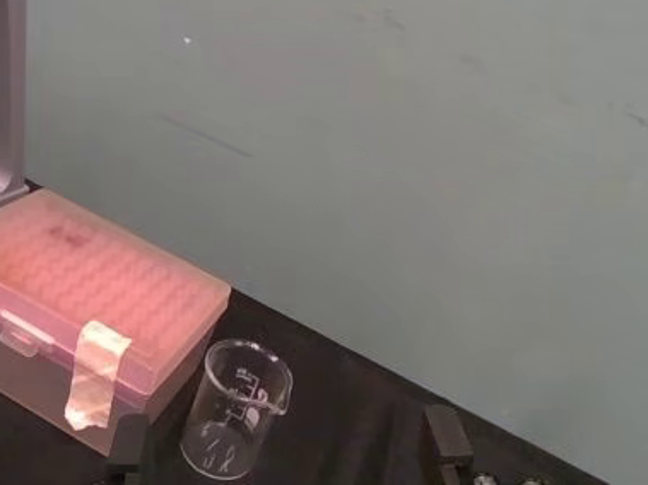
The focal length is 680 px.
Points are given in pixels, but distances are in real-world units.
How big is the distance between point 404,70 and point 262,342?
327 mm

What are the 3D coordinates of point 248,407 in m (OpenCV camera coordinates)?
(-0.031, 0.067, 0.278)

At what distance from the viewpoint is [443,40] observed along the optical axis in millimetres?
592

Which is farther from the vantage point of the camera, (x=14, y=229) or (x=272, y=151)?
(x=272, y=151)

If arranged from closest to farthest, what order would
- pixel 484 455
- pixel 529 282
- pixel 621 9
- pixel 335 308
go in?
pixel 484 455, pixel 621 9, pixel 529 282, pixel 335 308

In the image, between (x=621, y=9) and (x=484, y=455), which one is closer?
(x=484, y=455)

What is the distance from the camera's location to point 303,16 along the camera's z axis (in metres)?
0.615

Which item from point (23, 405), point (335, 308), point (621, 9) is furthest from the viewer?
point (335, 308)

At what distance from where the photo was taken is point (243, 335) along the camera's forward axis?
1.258ft

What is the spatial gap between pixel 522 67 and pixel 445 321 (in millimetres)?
254

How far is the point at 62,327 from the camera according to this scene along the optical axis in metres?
0.260

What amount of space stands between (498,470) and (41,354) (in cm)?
24.0

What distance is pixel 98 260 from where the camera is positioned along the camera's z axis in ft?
0.998

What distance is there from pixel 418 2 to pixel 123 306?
0.418 metres

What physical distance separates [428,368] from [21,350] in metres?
0.505

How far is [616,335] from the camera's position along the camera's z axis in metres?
0.648

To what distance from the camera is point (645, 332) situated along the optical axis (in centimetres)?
63.9

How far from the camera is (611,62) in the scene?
567mm

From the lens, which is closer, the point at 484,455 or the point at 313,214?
the point at 484,455

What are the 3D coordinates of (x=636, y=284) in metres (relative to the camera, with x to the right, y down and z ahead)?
(0.272, 0.036, 0.627)

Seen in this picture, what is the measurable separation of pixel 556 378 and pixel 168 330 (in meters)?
0.495

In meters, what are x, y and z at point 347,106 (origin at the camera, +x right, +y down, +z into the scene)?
(0.022, -0.128, 0.635)

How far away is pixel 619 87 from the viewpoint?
573 millimetres
